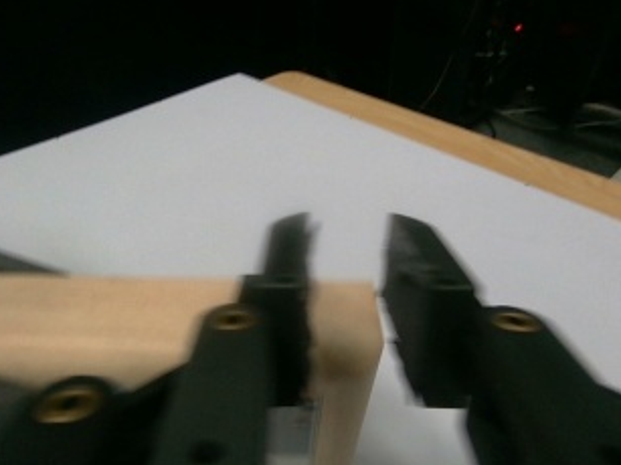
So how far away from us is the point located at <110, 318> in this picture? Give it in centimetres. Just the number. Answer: 11.5
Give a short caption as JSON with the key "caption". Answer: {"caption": "Black gripper fingers over a pale wooden object on a white surface"}
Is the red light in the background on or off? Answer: The red light is on.
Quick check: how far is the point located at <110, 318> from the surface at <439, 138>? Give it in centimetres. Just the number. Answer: 44.5
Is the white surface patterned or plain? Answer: The white surface is plain, with no obvious pattern.
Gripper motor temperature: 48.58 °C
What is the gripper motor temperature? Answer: 48.58 °C
